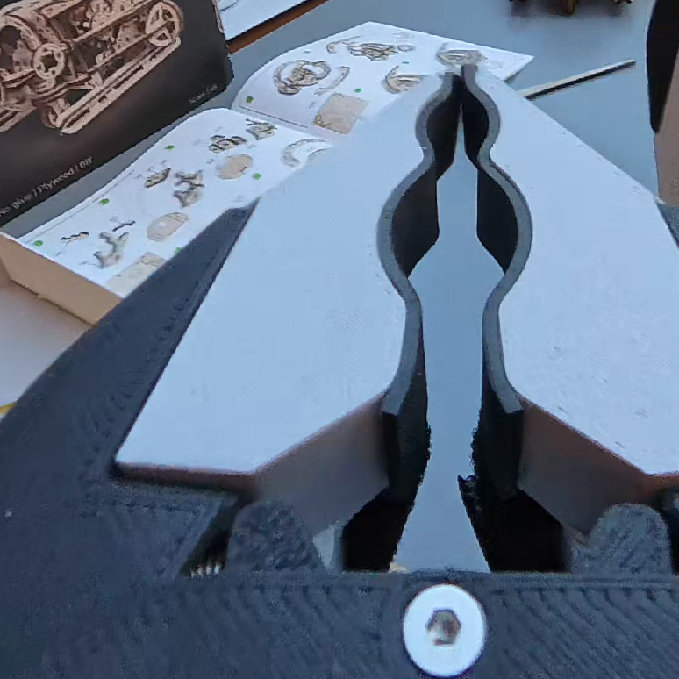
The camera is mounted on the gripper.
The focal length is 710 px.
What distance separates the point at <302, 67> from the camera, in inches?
Its depth is about 17.3 inches.
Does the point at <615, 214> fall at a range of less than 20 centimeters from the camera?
Yep
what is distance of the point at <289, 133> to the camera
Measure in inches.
The camera is 15.6 inches from the point at <289, 133>.
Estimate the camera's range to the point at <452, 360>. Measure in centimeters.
28.8 centimeters, roughly.
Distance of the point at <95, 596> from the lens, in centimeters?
The depth is 6.8 centimeters.
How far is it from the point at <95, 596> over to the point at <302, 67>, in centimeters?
My estimate is 41.9 centimeters.
